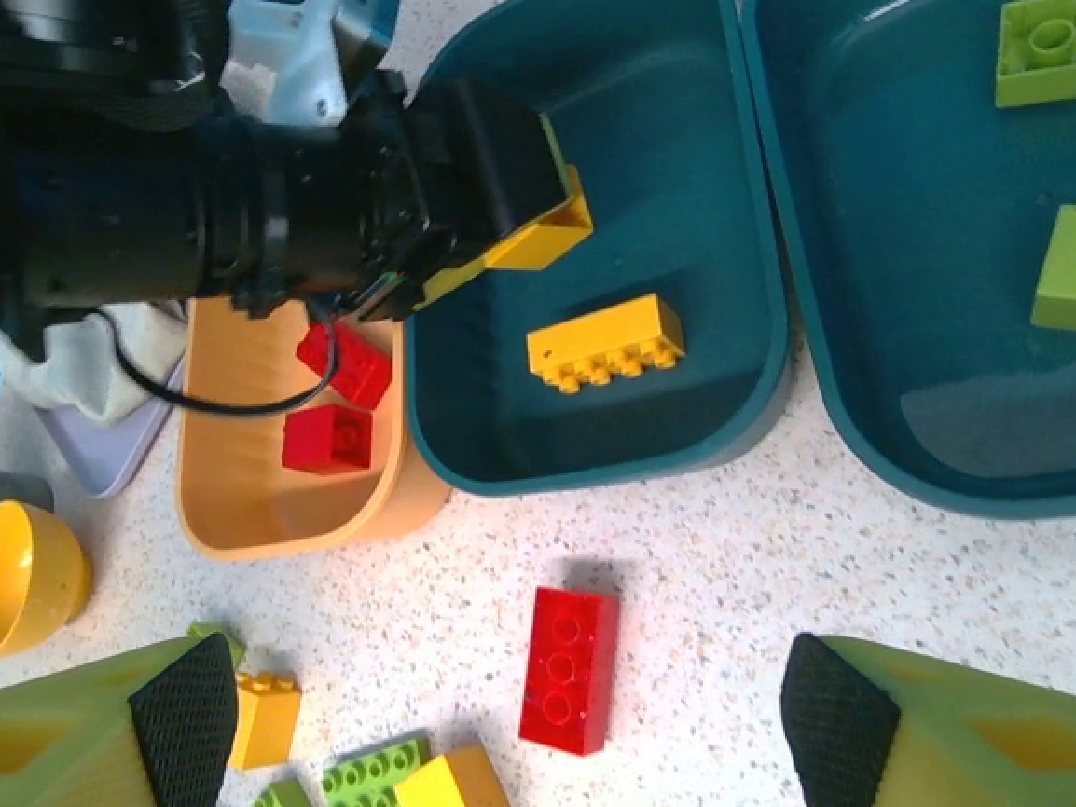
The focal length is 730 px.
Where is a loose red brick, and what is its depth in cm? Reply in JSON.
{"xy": [569, 666], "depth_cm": 30.4}
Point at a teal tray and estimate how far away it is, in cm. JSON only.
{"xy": [681, 116], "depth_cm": 36.0}
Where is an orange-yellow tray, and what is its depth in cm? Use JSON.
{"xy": [215, 489], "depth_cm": 41.9}
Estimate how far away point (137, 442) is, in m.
0.54
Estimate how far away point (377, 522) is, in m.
0.34
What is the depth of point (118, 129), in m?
0.20
